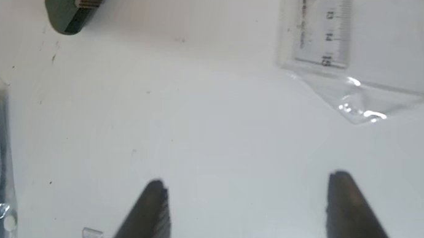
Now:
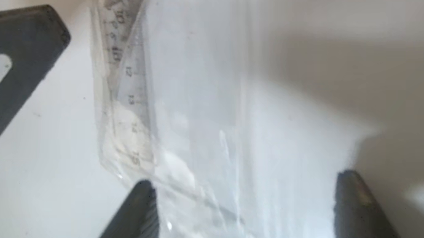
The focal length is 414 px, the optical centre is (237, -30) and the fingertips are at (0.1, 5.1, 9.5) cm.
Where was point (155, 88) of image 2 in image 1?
[358, 5]
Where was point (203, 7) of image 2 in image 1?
out of view
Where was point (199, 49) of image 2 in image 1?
out of view
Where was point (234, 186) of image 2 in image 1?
out of view
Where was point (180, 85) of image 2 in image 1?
[390, 2]
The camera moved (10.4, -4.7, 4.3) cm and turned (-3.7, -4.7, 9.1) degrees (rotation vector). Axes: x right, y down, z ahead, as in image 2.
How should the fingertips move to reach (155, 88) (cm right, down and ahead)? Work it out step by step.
Same point in image 1: (358, 5)
Lens distortion: small
Without the rotation = (358, 5) rotated by (3.7, 4.7, -9.1) degrees = (397, -44)
Shift in x = 397 - 155 = 242 px
Pixels from centre = 397 - 237 = 160 px
Depth = (focal length · move right - pixels from centre · move ahead) / shift = (414 · 10.4 - 160 · 4.3) / 242 = (4305.6 - 688) / 242 = 3617.6 / 242 = 14.9 cm
Right of the camera ≈ -3.0 cm
Down from the camera ≈ 4.0 cm
From the fingertips = (right, down, depth) - fingertips = (-3.0, 4.0, 14.9) - (0.1, 5.1, 9.5) = (-3.1, -1.1, 5.4) cm
If I closed now, would that point be between the fingertips? no
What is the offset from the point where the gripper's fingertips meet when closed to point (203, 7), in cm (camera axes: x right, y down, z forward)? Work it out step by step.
Same point in image 1: out of view, so can't triangulate
Estimated depth ≈ 12.7 cm
Right of the camera = (x - centre x) · depth / focal length = (203 - 237) · 12.7 / 414 = -1.0 cm
Down from the camera = (y - centre y) · depth / focal length = (7 - (-30)) · 12.7 / 414 = 1.1 cm
From the fingertips = (right, down, depth) - fingertips = (-1.0, 1.1, 12.7) - (0.1, 5.1, 9.5) = (-1.1, -4.0, 3.2) cm
If I closed now, would that point be between the fingertips? no
